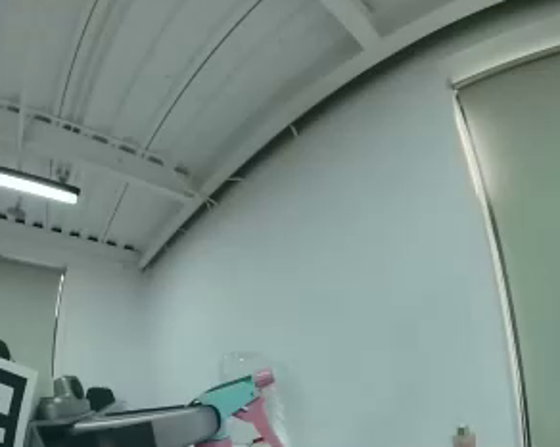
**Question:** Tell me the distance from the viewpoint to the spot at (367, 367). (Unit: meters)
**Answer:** roughly 1.027 m

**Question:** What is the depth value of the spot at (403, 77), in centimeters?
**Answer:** roughly 156.1 cm

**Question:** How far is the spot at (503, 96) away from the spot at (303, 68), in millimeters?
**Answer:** roughly 1207 mm

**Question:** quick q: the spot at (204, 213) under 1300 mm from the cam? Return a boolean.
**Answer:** false

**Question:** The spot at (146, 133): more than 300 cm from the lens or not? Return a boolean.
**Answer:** false

